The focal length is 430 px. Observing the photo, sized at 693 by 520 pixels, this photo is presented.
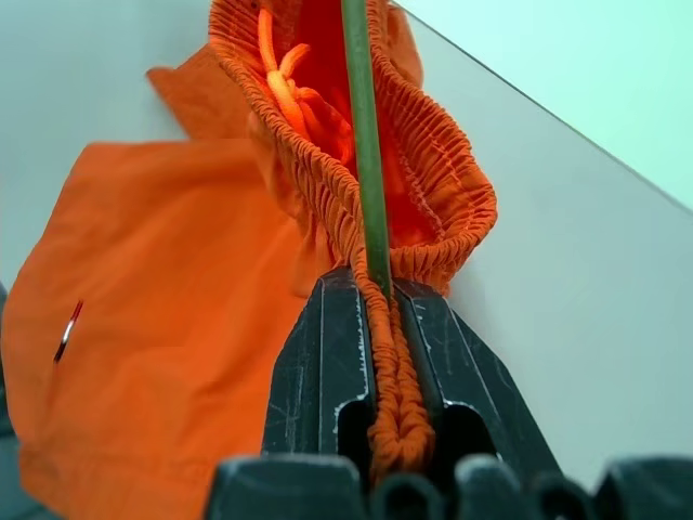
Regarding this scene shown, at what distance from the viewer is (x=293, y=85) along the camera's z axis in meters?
0.139

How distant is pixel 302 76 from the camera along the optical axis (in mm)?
145

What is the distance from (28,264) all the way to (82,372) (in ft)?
0.245

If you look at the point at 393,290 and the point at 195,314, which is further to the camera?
the point at 195,314

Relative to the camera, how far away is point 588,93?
0.367 meters

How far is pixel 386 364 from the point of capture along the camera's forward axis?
0.206 ft

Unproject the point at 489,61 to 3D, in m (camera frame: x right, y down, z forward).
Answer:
(0.133, -0.177, 0.379)

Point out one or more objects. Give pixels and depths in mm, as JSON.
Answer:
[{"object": "gathered waistband", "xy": [434, 172], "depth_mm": 121}]

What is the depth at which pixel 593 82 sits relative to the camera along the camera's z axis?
37.4cm

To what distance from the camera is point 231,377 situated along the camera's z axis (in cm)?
22.0

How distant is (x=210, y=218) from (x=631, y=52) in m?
0.411

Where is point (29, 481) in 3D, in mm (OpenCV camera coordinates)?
(-157, 112, 213)

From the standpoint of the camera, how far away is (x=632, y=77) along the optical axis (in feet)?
1.242

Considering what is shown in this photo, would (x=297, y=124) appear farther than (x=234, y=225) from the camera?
No

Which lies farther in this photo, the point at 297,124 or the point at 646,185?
the point at 646,185

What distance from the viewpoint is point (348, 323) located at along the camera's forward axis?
0.217 feet

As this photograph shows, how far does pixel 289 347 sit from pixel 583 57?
44.4 cm

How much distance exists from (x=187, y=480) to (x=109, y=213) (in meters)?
0.159
